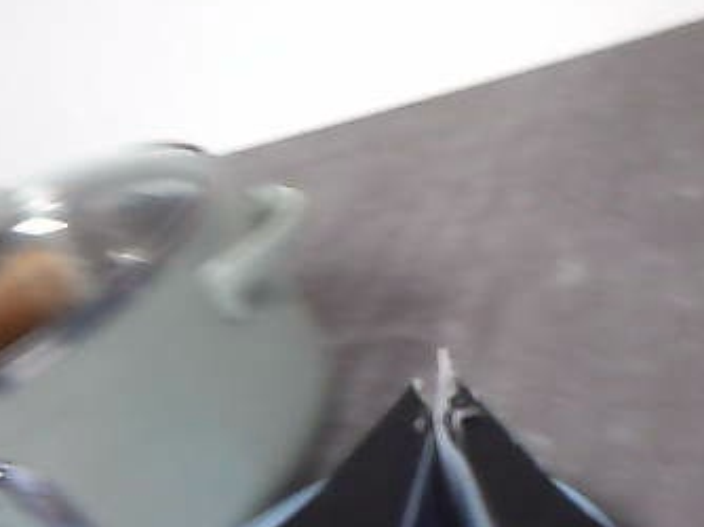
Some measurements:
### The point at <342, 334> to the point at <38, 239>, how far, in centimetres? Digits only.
17.3

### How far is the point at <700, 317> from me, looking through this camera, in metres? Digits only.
0.426

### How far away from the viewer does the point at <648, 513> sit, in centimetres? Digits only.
34.6

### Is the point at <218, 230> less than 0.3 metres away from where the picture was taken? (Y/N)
N.

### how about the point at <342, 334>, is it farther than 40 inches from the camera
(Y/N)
N.

